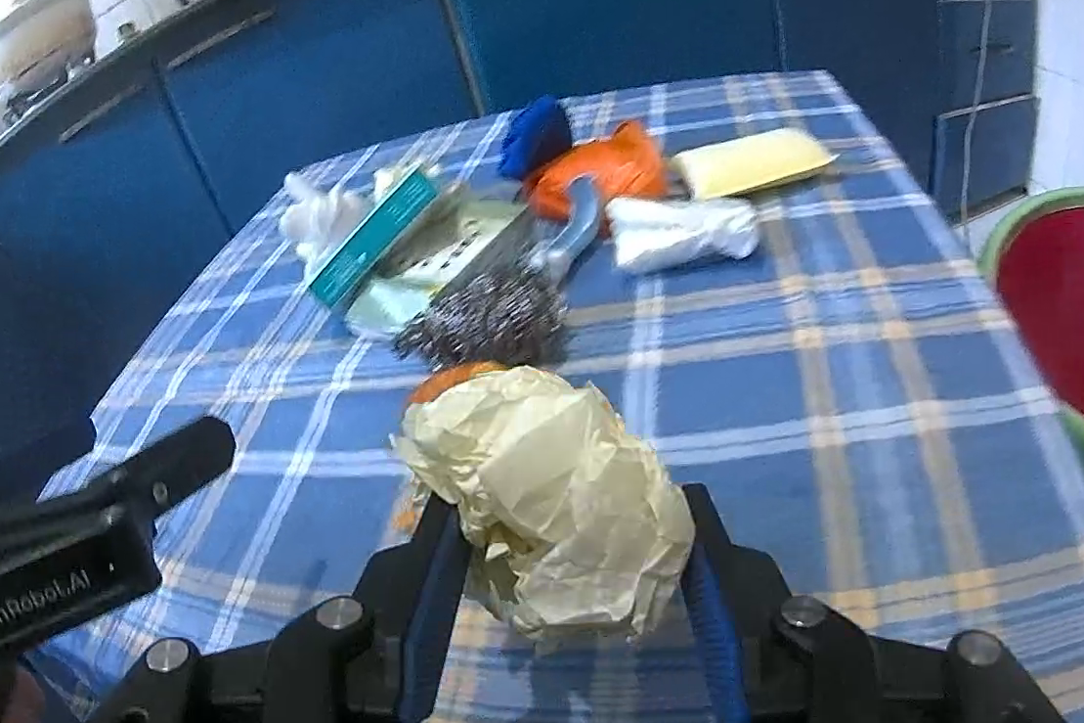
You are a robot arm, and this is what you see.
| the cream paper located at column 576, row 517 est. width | 0.037 metres |
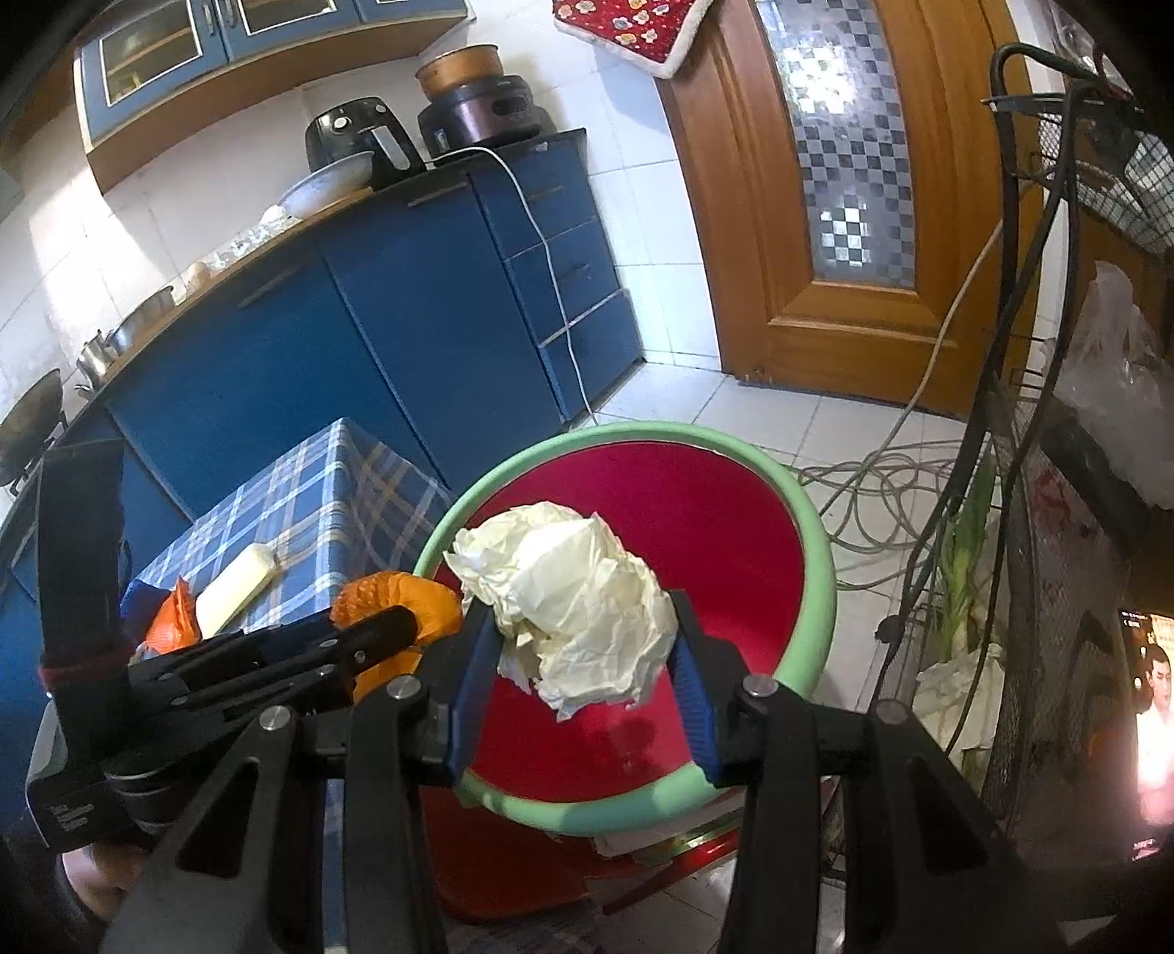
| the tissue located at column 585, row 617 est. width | 0.041 metres |
